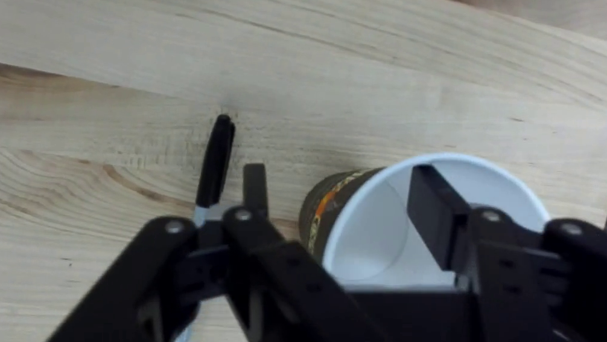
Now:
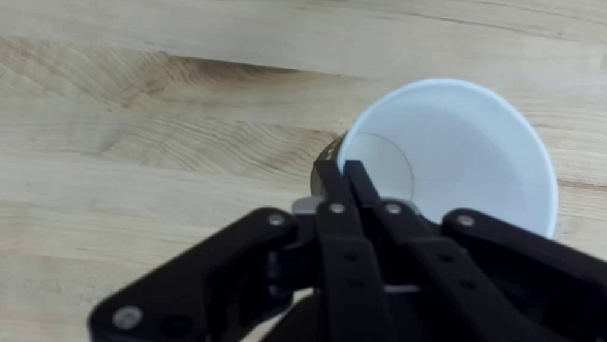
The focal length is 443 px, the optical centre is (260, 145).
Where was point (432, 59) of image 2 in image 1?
[242, 75]
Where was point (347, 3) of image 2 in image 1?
out of view
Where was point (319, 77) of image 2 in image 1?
[89, 86]
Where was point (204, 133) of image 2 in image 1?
out of view
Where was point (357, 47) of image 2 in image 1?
[143, 50]
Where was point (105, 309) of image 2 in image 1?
on the gripper
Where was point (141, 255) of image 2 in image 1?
out of view
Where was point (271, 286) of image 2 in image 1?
on the gripper
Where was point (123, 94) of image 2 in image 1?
out of view
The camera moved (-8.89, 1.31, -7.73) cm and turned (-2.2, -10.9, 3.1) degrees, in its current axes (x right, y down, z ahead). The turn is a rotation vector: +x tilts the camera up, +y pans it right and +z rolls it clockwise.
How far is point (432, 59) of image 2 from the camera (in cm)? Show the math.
Same point in image 1: (242, 75)
Lens distortion: small
Without the rotation = (242, 75) rotated by (2.2, 10.9, -3.1) degrees = (323, 55)
Disparity in x = 323 - 432 = -109 px
Pixels from centre = 323 - 260 = 63 px
Depth = (focal length · move right - pixels from centre · move ahead) / disparity = (443 · (-8.89) - 63 · (-7.73)) / (-109) = (-3938.27 - (-486.99)) / (-109) = -3451.28 / (-109) = 31.7 cm
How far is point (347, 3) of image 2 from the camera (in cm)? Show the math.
Same point in image 1: out of view, so can't triangulate
Depth by eye ≈ 31.1 cm
